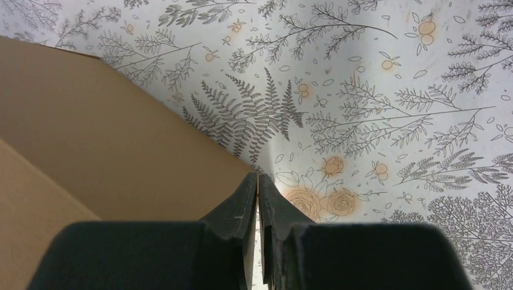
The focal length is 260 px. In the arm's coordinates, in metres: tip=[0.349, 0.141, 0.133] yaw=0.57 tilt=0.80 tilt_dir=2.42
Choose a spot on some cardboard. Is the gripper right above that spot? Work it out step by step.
Cardboard: pixel (106, 159)
Where the gripper would land: (292, 151)
Gap right in the image ≈ -0.090 m
Gap up in the image ≈ 0.011 m (measured parallel to the ground, though from here the point appears below the landing spot)
Image right, in the arm's axes = (cos(yaw), sin(yaw)) = (cos(0.57), sin(0.57)) = (0.842, 0.540)
Image up, in the arm's axes = (-sin(yaw), cos(yaw)) = (-0.540, 0.842)
Move = gap right * image right + gap up * image up = -0.090 * (0.842, 0.540) + 0.011 * (-0.540, 0.842) = (-0.082, -0.039) m
New position = tip + move = (0.349, 0.141) + (-0.082, -0.039) = (0.267, 0.102) m
Distance to move = sqrt((-0.082)^2 + (-0.039)^2) = 0.091 m
Lined up (within 0.02 m)? 0.091 >= 0.02, so no
